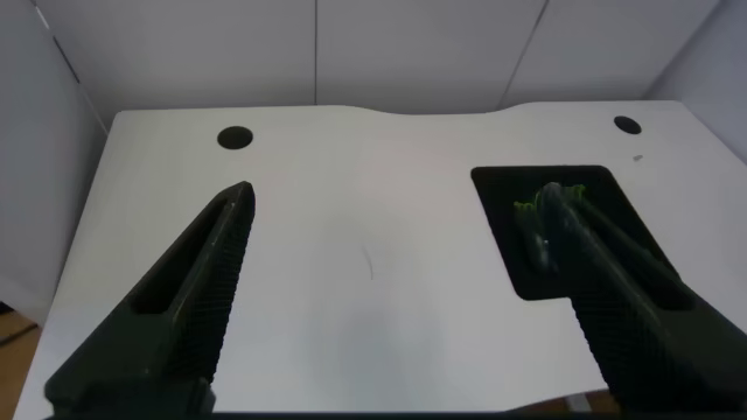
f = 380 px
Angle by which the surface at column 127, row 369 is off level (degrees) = 19
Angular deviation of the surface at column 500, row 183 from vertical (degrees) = 89
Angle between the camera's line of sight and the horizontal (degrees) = 52
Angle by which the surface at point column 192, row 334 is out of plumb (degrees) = 9
